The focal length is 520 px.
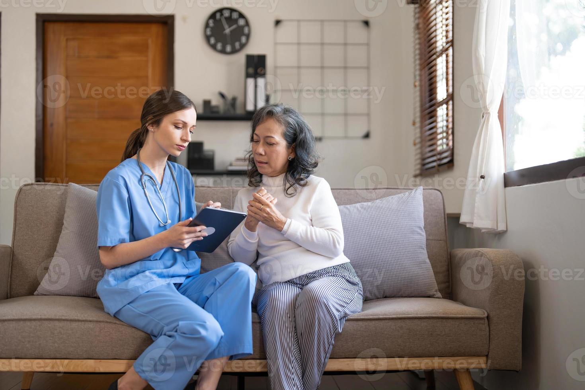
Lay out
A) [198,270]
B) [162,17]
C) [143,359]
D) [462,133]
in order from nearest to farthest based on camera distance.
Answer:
[143,359]
[198,270]
[462,133]
[162,17]

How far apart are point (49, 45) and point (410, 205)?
3.33 m

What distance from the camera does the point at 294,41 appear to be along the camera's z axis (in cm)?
405

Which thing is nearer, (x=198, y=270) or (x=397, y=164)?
(x=198, y=270)

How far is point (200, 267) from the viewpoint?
1.90 meters

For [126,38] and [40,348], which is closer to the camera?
[40,348]

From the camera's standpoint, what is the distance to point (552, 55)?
1.84m

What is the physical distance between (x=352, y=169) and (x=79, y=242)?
8.25ft

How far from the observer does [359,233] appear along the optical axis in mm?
2020

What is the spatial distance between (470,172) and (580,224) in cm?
73

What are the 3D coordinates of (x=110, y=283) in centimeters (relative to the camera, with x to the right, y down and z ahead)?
(-55, 27, 157)

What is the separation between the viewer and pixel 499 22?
2.12 metres

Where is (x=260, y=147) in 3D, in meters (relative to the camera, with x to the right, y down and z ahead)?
(-0.12, -0.17, 1.86)

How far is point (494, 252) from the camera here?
1761 mm

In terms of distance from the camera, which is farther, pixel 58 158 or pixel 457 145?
pixel 58 158

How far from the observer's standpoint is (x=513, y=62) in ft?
7.11

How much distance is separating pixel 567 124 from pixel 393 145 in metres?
2.28

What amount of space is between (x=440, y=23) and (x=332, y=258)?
2.10 m

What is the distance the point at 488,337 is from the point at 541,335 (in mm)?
266

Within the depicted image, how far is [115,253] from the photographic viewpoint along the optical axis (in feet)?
5.11

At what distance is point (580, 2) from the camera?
5.44 feet

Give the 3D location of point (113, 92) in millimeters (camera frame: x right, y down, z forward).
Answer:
(-1408, -805, 4059)

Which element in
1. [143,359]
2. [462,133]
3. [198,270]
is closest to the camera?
[143,359]
